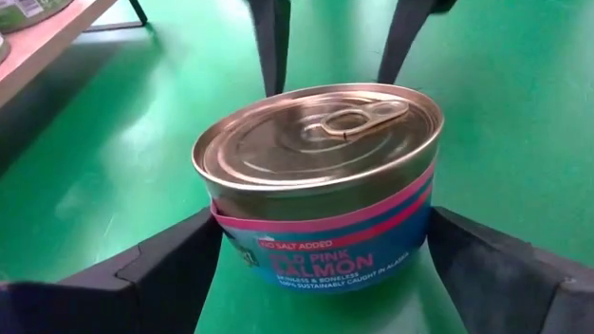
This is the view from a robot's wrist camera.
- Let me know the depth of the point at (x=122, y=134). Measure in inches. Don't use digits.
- Nine inches
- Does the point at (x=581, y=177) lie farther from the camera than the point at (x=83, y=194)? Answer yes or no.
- No
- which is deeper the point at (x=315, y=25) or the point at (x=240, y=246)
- The point at (x=315, y=25)
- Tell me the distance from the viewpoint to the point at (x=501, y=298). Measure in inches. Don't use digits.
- Three inches
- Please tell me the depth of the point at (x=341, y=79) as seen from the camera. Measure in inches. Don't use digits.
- Eight inches
